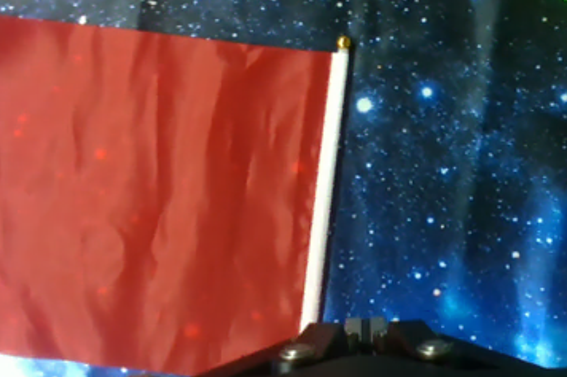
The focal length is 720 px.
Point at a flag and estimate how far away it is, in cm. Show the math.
Pixel: (99, 161)
Opposite edges: (76, 360), (110, 29)
Apparent span = sqrt((110 - 76)^2 + (360 - 29)^2) = 333 px
Actual span ≈ 19.7 cm
Depth = focal length * actual span / apparent span = 720 * 19.7 / 333 = 42.6 cm
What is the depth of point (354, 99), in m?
0.43
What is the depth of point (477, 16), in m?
0.43
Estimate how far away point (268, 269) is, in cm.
42.8
